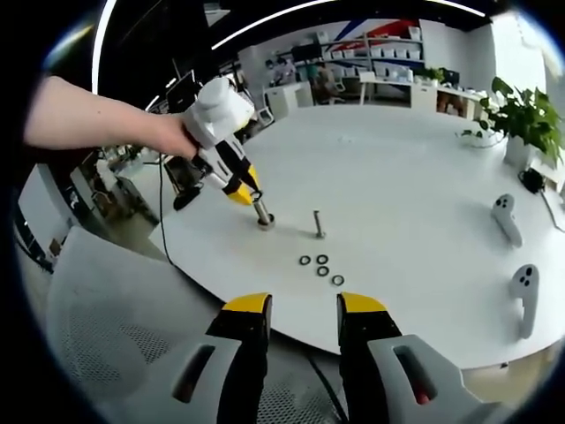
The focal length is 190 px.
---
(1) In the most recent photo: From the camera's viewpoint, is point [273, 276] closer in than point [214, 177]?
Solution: No
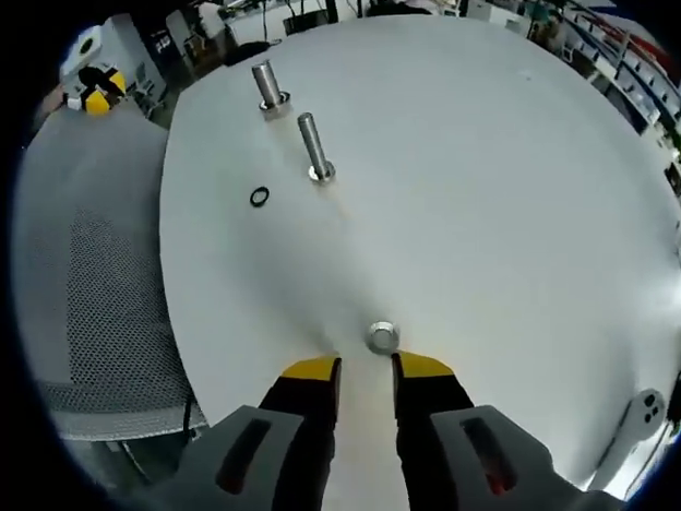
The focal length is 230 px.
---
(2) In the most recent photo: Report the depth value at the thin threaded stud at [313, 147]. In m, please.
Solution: 0.138 m
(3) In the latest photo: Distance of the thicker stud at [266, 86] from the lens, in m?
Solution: 0.179 m
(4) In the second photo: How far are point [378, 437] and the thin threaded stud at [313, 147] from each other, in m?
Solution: 0.186 m
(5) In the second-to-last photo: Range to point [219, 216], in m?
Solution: 0.443 m
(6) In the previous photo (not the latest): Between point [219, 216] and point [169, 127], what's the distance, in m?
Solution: 0.286 m
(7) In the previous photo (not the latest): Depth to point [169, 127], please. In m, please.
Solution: 0.186 m
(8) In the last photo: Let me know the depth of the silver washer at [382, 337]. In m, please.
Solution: 0.128 m
